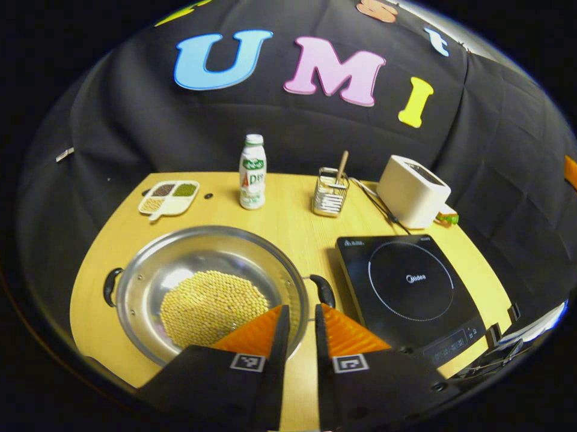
How far does the camera sit from pixel x=169, y=279?
Answer: approx. 26.7 cm
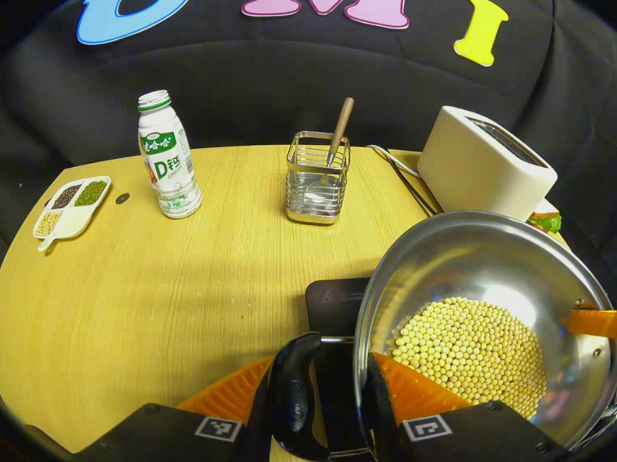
How far does the camera sit from pixel x=224, y=85?
Answer: approx. 44.6 cm
